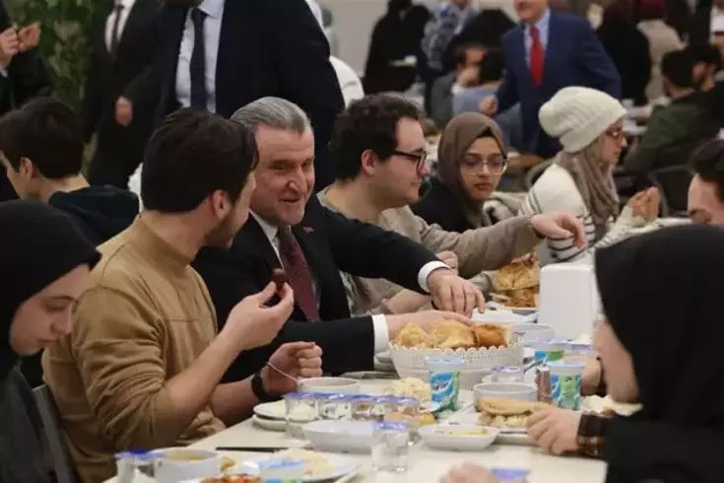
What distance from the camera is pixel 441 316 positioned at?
5.58m

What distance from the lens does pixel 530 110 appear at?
14.7 meters

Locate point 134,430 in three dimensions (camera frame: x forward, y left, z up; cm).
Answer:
(471, 47, -39)

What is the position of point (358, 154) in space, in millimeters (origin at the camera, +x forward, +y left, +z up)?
(7278, 13, 278)

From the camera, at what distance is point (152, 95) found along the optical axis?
1057 centimetres

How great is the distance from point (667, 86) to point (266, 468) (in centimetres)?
1242

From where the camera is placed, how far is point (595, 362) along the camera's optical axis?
5208 mm

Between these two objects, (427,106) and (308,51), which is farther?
(427,106)

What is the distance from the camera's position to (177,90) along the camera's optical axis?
823cm

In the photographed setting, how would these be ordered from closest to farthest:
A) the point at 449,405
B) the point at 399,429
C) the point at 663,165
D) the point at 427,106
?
the point at 399,429 → the point at 449,405 → the point at 663,165 → the point at 427,106

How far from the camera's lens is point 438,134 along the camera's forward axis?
1515 cm

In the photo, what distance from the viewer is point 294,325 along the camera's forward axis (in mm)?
5581

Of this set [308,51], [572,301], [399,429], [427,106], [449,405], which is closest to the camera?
[399,429]

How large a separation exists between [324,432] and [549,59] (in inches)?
411

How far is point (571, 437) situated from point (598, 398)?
74cm

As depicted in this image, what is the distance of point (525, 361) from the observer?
19.0 ft

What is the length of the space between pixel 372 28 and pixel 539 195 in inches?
529

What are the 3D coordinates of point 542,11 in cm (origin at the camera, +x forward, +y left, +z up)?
(1468, -116, 148)

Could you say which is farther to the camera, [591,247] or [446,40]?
[446,40]

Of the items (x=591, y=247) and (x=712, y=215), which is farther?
(x=591, y=247)

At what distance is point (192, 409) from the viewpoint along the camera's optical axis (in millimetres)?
4760

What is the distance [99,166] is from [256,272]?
20.4 ft

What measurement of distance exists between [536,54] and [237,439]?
10.3 metres
